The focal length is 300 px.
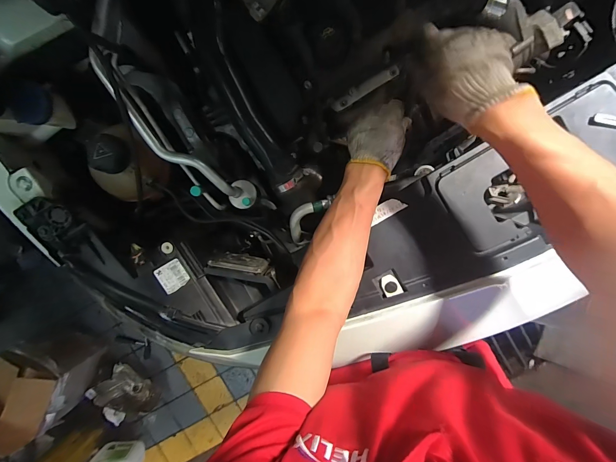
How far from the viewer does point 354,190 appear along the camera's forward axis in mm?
453

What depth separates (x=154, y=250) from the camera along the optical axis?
20.71 inches

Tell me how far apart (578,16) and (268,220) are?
62.9 cm

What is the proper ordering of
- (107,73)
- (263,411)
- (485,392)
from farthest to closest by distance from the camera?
(107,73) > (485,392) > (263,411)

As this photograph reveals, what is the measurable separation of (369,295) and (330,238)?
13.5 centimetres

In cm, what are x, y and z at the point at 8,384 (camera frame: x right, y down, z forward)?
(-92.7, 47.4, 93.6)

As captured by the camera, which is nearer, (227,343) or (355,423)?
(355,423)

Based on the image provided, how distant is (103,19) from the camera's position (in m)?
0.436

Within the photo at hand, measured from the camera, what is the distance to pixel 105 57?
43.9cm

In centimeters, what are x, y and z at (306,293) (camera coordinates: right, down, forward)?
(-0.2, 8.2, 39.6)

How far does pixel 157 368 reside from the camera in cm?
131.8

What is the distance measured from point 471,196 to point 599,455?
34.6cm

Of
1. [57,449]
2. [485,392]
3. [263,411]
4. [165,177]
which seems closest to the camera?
[263,411]

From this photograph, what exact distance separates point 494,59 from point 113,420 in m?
1.592

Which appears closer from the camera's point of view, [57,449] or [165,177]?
[165,177]

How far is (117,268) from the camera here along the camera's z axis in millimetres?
488

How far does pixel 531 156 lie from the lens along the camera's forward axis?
31.0 cm

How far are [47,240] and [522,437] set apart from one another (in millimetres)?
627

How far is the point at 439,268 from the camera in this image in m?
0.494

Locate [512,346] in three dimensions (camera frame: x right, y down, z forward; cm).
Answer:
(99.4, 56.1, 146.8)

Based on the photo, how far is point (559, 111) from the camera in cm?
47.0

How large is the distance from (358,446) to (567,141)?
358mm

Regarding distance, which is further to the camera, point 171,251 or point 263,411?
point 171,251
